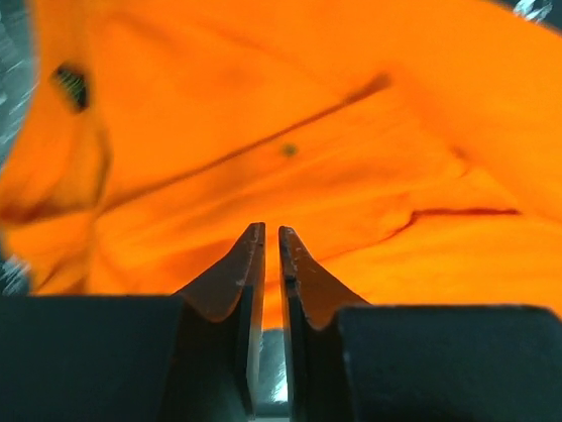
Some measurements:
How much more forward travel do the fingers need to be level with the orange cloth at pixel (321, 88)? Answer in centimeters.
8.1 centimeters

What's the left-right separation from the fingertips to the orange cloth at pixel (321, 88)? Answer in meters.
right by 0.023 meters

